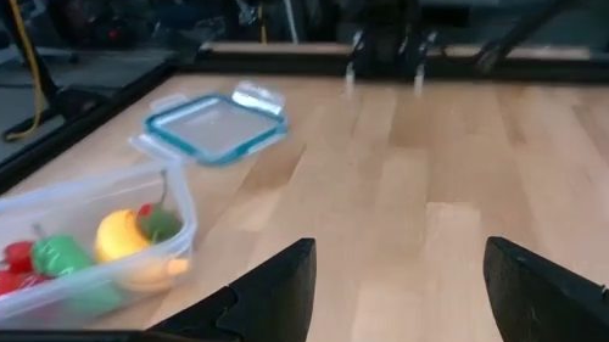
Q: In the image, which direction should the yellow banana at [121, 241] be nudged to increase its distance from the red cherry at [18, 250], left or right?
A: right
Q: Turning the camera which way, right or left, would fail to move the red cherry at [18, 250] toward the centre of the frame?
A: right
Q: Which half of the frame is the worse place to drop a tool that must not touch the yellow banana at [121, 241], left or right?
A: left
